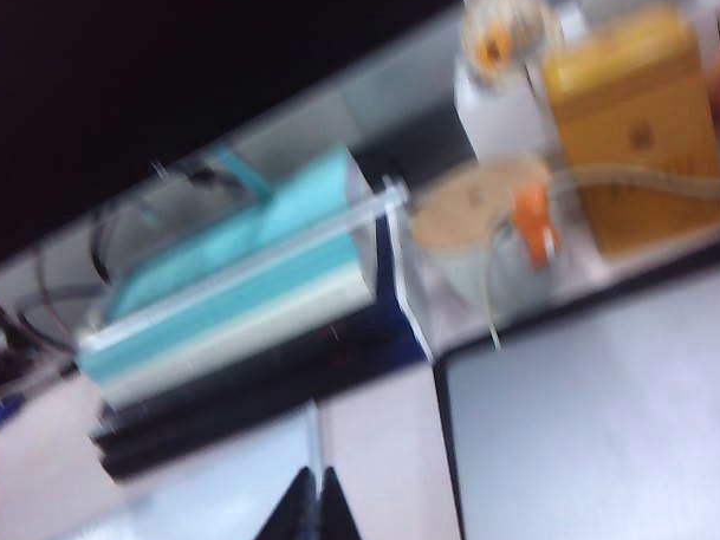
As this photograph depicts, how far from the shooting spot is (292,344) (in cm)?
41.1

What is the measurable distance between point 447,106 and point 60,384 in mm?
578

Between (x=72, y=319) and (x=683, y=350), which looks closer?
(x=683, y=350)

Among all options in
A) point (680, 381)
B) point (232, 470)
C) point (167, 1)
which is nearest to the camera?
point (680, 381)

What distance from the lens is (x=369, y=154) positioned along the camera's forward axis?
1.915 feet

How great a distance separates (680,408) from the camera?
0.806 feet

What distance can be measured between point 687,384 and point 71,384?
0.665 m

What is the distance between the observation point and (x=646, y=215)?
1.160ft

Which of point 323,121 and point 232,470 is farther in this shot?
point 323,121

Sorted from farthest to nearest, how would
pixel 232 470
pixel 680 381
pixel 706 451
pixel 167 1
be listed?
pixel 232 470 > pixel 167 1 > pixel 680 381 > pixel 706 451

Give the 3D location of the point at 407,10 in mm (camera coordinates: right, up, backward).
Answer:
(32, 175, -361)

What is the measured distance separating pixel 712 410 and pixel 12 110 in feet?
1.580

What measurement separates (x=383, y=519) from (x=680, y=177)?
276 mm

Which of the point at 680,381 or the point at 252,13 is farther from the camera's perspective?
the point at 252,13

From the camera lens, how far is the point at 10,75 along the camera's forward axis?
15.31 inches

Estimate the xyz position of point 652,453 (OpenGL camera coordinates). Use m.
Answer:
(0.129, -0.081, -0.237)

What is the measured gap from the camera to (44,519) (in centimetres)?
47.4

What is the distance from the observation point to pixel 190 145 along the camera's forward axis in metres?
0.416

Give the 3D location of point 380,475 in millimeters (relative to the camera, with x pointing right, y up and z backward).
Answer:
(13, -127, -335)

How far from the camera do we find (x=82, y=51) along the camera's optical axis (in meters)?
0.379

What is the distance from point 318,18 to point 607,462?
317mm

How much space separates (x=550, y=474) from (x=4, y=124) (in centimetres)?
44.1

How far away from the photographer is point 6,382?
29.19 inches
